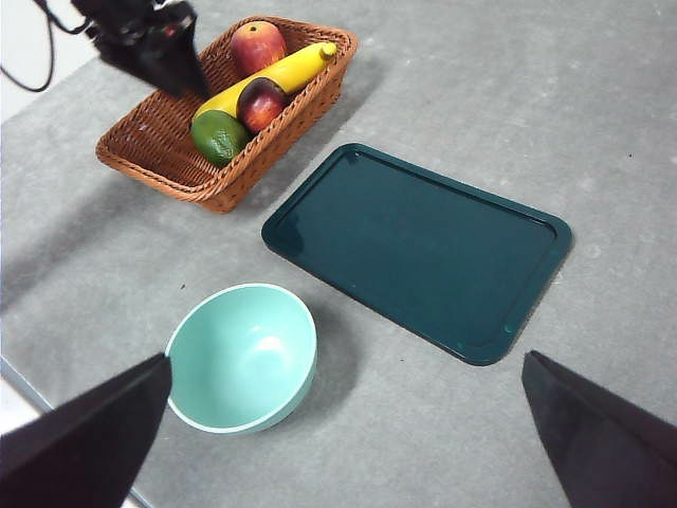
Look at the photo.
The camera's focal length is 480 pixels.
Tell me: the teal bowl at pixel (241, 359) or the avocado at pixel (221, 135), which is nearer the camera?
The teal bowl.
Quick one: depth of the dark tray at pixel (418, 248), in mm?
447 millimeters.
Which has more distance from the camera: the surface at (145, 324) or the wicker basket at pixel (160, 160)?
The wicker basket at pixel (160, 160).
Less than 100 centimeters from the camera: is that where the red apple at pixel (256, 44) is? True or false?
True.
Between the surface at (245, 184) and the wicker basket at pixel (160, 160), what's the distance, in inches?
5.5 inches.
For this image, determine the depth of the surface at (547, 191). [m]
0.462 meters.
